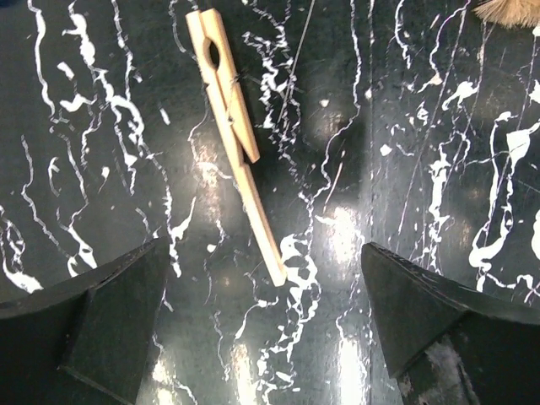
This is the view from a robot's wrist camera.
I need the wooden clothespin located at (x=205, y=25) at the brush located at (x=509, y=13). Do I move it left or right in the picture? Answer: right
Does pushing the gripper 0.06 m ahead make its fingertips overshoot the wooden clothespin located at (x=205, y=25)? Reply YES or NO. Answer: NO
